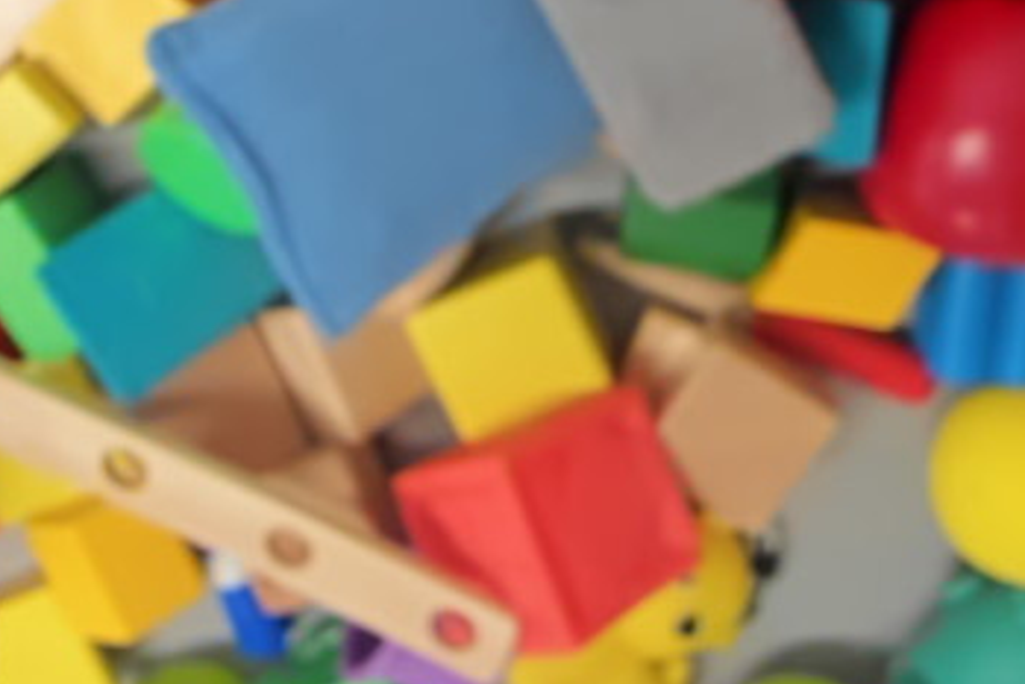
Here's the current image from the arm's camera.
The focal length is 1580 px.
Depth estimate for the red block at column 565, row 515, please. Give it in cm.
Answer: 39 centimetres.
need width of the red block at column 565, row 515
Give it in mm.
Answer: 60 millimetres.
